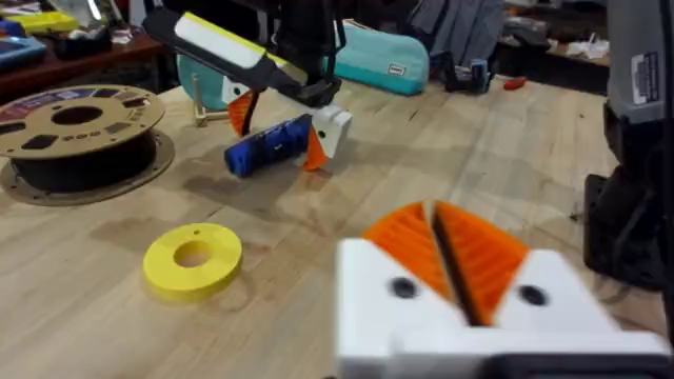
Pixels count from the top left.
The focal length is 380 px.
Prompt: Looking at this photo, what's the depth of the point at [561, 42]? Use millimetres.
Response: 1814 mm

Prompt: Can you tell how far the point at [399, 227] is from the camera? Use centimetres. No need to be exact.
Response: 15 cm

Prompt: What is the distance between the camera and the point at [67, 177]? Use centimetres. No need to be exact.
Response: 44 cm

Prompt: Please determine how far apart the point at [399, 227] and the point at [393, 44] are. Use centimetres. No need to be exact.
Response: 68 cm

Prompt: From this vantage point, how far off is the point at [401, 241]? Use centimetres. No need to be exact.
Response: 14 cm

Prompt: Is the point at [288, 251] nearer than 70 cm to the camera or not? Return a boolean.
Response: True

